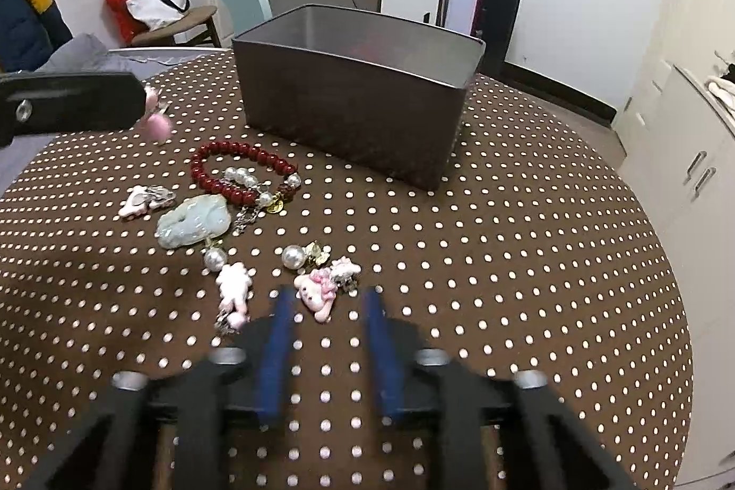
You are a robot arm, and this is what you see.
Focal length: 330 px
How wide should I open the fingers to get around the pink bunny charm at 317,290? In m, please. I'd put it at 0.016 m.
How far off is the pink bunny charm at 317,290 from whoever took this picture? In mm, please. 138 mm.
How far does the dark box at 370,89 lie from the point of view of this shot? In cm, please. 15.5 cm from the camera.
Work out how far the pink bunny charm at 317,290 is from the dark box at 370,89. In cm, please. The distance is about 10.0 cm.
